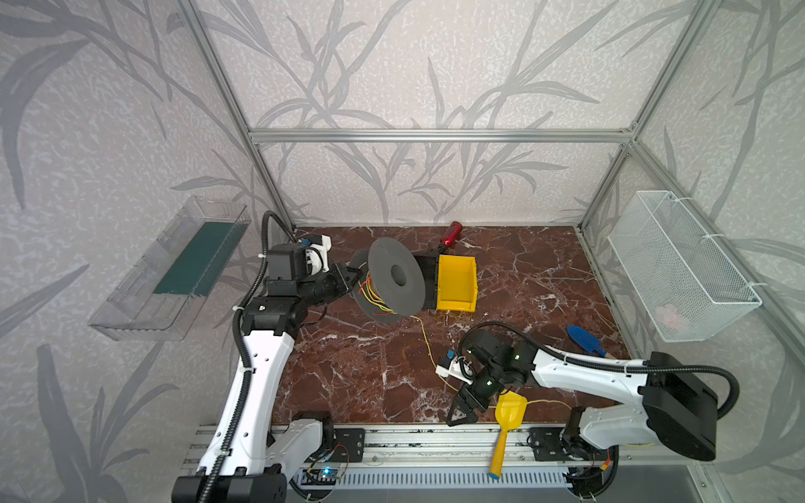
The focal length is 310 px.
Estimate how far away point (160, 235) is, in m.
0.668
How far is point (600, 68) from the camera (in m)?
0.843
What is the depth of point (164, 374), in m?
0.686
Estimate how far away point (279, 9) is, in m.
0.737
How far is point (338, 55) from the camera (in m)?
0.815
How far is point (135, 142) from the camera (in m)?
0.610
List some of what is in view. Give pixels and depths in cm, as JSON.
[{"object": "blue wooden handled tool", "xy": [588, 341], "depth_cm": 92.4}, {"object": "white wire basket", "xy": [694, 283], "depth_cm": 63.1}, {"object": "pink item in basket", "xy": [668, 313], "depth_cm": 74.4}, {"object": "red handled screwdriver", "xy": [454, 231], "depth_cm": 116.7}]
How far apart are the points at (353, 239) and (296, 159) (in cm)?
34.3
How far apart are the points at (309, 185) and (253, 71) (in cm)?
38.9
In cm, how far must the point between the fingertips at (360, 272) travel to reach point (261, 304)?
26.3
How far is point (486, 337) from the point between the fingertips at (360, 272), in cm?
31.8
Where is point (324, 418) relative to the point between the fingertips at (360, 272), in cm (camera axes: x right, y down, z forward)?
-6.3, 30.8, -6.7
